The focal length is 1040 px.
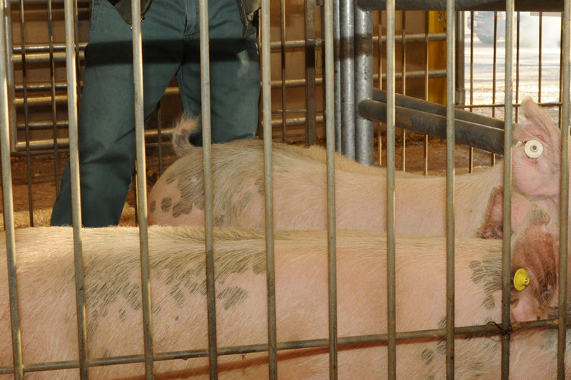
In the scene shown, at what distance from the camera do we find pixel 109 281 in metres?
2.02

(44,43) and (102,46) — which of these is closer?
(102,46)

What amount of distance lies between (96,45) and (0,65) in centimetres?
157

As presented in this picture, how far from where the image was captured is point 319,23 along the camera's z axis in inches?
204

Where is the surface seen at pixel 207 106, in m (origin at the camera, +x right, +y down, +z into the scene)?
(-0.11, -0.12, 1.51)

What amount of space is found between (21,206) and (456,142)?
3.94m

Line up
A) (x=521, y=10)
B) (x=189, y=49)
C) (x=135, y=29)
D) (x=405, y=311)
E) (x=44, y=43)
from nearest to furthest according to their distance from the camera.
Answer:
(x=135, y=29), (x=405, y=311), (x=521, y=10), (x=189, y=49), (x=44, y=43)

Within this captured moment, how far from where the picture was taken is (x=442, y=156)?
7.36 meters

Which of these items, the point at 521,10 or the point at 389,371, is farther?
the point at 521,10

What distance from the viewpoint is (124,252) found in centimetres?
206

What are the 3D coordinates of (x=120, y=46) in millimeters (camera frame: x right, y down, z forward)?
(-459, -406, 3006)

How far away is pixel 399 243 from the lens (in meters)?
2.02

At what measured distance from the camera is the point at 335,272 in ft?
5.24

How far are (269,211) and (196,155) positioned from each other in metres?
1.36

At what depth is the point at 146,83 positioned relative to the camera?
3.06 metres

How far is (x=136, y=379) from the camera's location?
196 centimetres

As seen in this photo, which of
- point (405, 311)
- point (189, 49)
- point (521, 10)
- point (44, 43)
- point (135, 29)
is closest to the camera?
point (135, 29)

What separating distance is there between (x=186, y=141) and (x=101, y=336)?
1.31 meters

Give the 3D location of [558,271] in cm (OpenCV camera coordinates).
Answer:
(49, 15, 182)

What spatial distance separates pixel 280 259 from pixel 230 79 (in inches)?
53.7

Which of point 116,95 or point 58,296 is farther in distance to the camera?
point 116,95

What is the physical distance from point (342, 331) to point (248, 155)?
42.1 inches

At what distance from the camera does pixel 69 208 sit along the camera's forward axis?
3.09 meters
